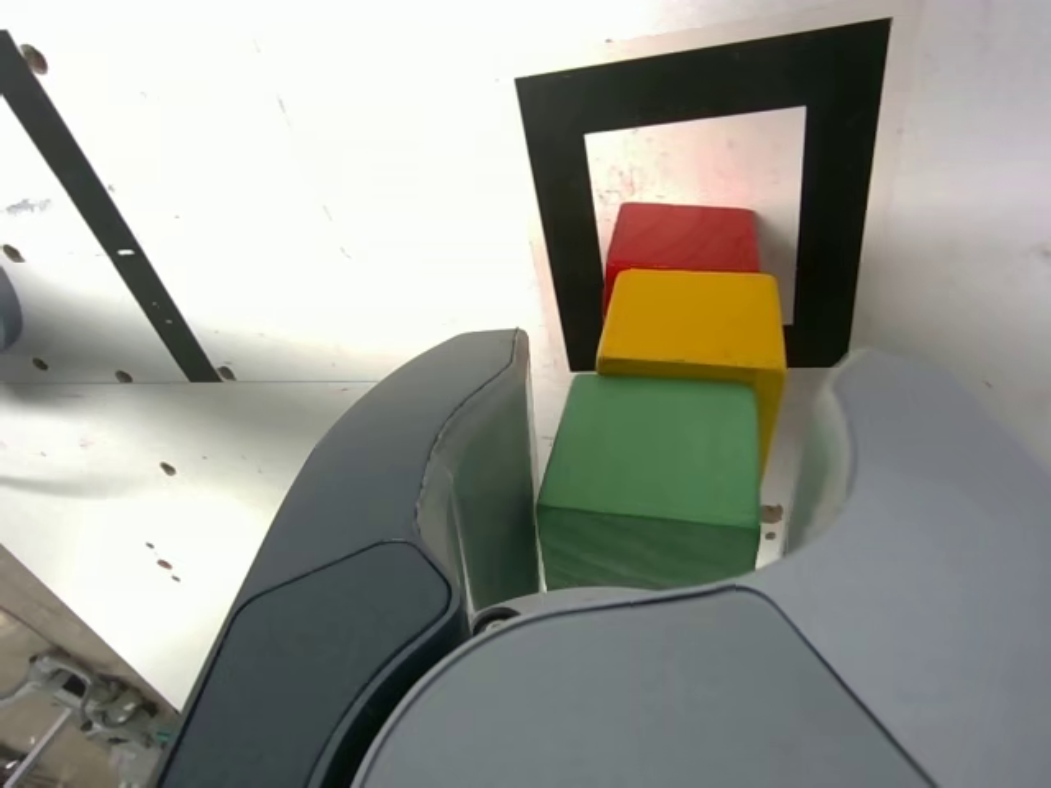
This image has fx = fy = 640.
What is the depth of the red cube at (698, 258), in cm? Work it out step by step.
Physical size: about 4.0 cm
Edges: (608, 258), (759, 258)
Size in pixels = 759 - 608 = 151 px
Depth = focal length * physical size / size in pixels = 640 * 4.0 / 151 = 17.0 cm
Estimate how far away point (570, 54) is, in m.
0.178
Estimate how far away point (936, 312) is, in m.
0.200
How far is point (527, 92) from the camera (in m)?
0.188
